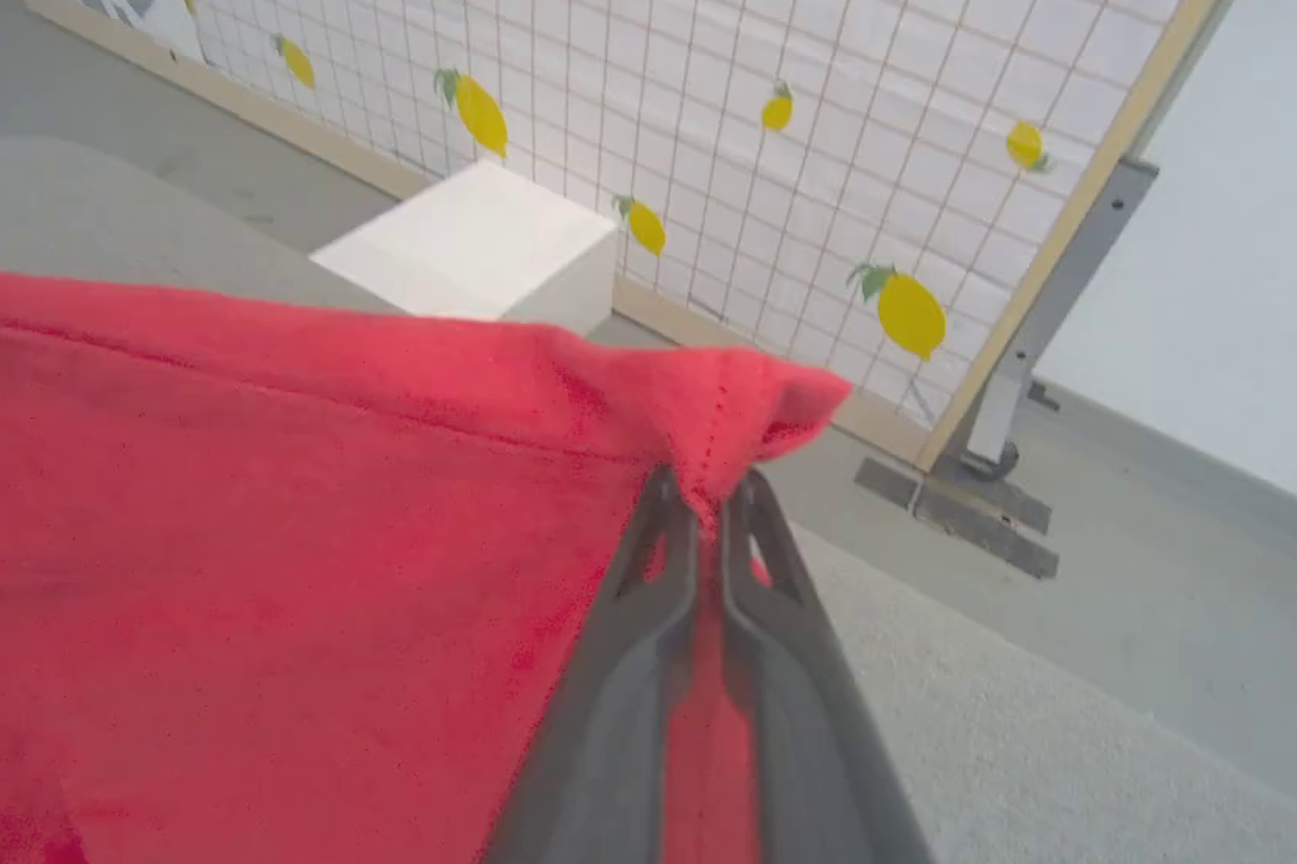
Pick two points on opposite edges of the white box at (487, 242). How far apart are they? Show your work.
True size ≈ 30.9 cm
Endpoints: (359, 228), (615, 257)
Size in the image = √((615 − 359)² + (257 − 228)²) = 258 px
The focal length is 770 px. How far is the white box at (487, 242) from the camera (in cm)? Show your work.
Depth = focal length × true size ÷ size in the image = 770 × 30.9 ÷ 258 = 92.2 cm
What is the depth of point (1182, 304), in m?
0.86
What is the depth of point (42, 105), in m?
1.24
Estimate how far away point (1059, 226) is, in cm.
70.6
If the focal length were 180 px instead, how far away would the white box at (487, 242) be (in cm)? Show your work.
Depth = focal length × true size ÷ size in the image = 180 × 30.9 ÷ 258 = 21.6 cm
